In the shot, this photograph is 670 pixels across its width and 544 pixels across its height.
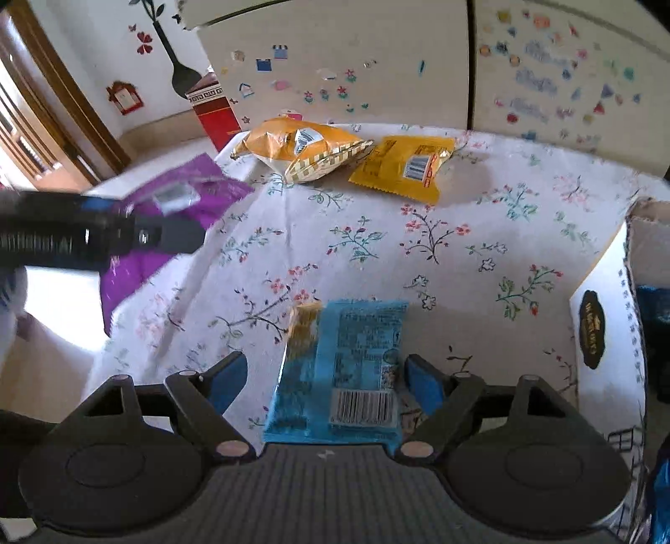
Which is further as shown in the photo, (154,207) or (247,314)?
(247,314)

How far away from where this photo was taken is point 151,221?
0.122 metres

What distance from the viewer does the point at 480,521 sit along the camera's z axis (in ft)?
0.114

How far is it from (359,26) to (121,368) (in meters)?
0.348

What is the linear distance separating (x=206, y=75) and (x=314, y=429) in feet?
2.215

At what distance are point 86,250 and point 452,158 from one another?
0.270 meters

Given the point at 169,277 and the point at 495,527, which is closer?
the point at 495,527

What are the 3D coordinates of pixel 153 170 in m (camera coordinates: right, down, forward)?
(-0.627, -0.418, 0.945)

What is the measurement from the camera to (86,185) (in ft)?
3.475

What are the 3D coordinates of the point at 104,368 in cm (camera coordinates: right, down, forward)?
(-18.8, 7.0, 20.8)

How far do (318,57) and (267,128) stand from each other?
0.291 feet

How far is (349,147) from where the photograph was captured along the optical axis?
0.757 ft

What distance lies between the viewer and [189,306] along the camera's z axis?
0.221 meters

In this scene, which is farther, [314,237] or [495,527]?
[314,237]

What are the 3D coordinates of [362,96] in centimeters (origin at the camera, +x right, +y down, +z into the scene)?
(3.6, -18.8, 26.6)

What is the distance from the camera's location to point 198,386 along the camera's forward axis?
9.1 cm

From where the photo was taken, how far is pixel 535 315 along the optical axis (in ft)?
0.512

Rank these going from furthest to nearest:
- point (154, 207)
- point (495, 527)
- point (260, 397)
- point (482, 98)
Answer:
point (482, 98) > point (260, 397) > point (154, 207) > point (495, 527)

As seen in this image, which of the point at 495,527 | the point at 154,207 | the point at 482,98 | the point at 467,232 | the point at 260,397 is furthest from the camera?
the point at 482,98

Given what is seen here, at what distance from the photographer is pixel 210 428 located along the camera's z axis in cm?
6.3

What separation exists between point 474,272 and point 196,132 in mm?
1105

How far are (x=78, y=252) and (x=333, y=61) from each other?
265 millimetres

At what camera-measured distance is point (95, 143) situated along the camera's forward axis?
0.870 meters
